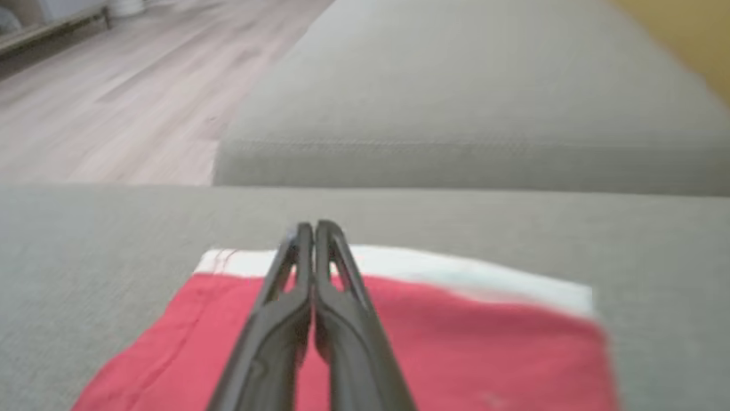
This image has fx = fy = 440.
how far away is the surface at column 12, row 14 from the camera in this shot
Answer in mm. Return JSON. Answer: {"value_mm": 2030}
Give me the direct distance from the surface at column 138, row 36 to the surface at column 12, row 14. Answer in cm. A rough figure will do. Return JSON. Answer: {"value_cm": 63}
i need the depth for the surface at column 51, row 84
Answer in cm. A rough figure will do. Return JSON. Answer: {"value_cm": 174}
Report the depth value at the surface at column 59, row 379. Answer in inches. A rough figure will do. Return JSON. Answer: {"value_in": 7}
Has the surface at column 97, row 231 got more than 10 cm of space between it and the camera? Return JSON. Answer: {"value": true}
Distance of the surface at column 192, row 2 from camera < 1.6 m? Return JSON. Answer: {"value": false}
